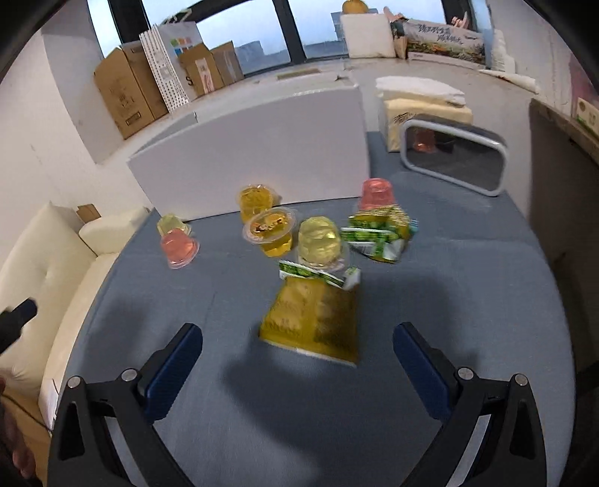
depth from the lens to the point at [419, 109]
Roughly 21.9 cm
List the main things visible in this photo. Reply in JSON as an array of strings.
["jelly cups", "snack packets", "white box", "dark device with a light rim", "grey-blue table surface", "cream sofa", "cardboard boxes", "windows", "gripper jaws"]
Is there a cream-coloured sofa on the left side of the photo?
Yes, there is.
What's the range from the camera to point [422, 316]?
Roughly 13.9 cm
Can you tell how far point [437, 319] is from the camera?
Roughly 13.3 cm
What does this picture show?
A two-jawed gripper reaches over a grey-blue table holding snack packets and small colourful jelly cups, with a white box behind them and windows in the background.
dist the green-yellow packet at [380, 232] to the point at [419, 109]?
Roughly 20.7 cm
